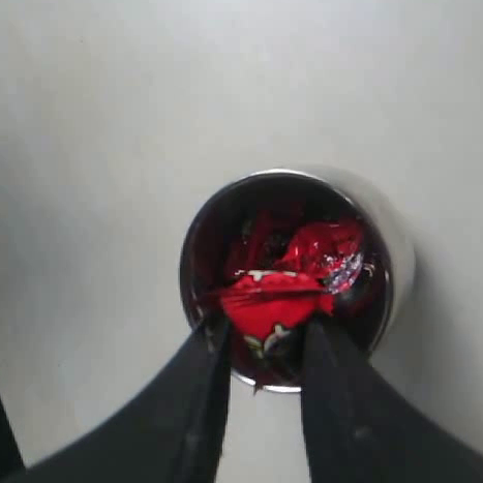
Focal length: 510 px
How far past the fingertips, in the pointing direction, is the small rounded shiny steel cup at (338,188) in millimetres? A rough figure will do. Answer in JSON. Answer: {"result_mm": 35}
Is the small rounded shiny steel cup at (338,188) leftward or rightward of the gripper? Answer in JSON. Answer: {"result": "right"}
